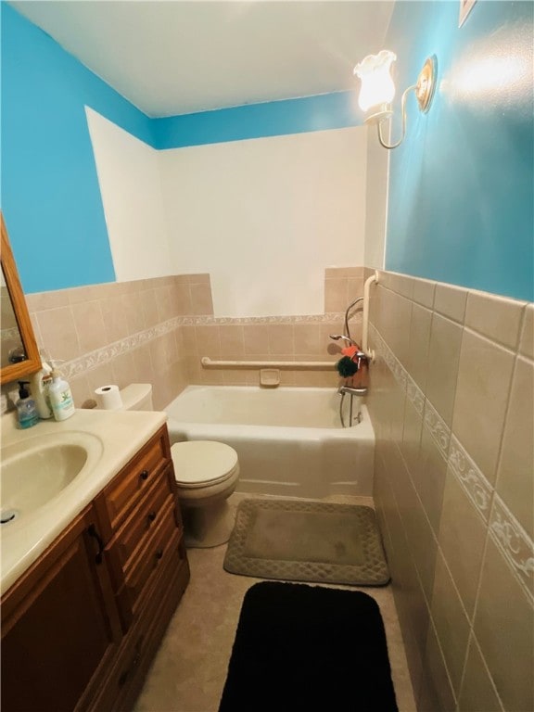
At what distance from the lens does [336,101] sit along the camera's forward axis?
1.93m

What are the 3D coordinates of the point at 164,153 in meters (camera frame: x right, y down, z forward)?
(-0.73, -1.45, 2.17)

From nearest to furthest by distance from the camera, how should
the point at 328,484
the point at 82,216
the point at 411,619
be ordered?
the point at 411,619 → the point at 82,216 → the point at 328,484

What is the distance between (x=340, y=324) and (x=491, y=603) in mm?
1871

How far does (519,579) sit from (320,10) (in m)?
2.02

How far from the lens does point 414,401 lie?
3.29 feet

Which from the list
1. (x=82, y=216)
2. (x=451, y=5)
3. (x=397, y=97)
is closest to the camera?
(x=451, y=5)

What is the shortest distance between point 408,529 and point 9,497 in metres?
1.31

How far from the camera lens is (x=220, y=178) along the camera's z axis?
2162mm

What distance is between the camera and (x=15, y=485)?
3.01 ft

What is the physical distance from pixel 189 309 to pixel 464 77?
2089 mm

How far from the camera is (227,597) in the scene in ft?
4.32

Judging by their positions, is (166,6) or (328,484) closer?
(166,6)

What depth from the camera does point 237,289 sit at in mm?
2344

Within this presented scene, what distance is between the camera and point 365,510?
5.60ft

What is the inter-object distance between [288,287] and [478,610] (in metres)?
1.98

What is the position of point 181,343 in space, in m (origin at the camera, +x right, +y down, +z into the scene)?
(-0.71, -0.10, 2.49)

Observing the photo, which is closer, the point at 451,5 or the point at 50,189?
the point at 451,5

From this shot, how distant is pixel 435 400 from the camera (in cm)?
82

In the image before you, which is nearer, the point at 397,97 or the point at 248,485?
the point at 397,97

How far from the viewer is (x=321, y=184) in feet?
6.78

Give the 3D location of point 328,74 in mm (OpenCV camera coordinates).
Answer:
(355, -1618, 1740)

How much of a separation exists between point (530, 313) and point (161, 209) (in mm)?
2366
